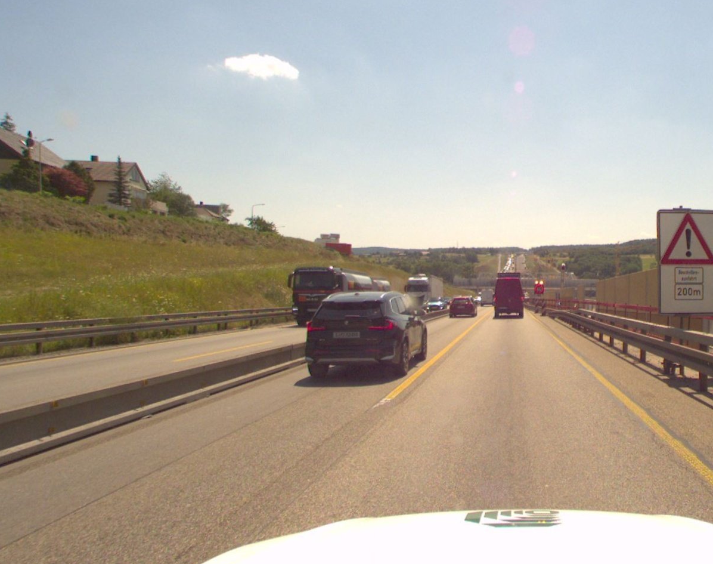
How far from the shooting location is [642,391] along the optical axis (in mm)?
8116

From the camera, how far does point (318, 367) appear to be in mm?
11118

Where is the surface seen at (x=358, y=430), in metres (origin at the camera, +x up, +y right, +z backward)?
(-1.68, 0.09, -6.82)

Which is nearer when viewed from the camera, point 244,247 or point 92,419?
point 92,419

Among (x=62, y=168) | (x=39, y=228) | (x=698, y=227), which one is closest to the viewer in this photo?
(x=698, y=227)

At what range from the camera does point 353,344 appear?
10241 mm

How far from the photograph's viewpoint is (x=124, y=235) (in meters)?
64.9

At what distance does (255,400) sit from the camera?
921 cm

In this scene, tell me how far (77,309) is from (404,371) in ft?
62.6

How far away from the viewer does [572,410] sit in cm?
710

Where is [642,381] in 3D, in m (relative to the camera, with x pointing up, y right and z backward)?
(-1.73, 5.01, -9.22)

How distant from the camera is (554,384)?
30.3 feet

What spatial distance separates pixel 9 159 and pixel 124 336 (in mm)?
64712

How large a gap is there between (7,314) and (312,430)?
19469mm

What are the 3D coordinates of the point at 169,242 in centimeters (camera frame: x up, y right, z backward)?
(424, -1888, -7022)

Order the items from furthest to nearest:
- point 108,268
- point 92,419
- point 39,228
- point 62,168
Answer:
1. point 62,168
2. point 39,228
3. point 108,268
4. point 92,419

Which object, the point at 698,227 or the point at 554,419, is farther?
the point at 698,227

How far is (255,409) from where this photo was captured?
8488 millimetres

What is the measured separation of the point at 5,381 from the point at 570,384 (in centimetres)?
1090

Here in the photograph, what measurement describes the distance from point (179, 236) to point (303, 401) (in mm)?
66901

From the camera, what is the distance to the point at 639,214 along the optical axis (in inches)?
406

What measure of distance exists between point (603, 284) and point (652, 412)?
140ft

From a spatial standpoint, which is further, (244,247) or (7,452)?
(244,247)
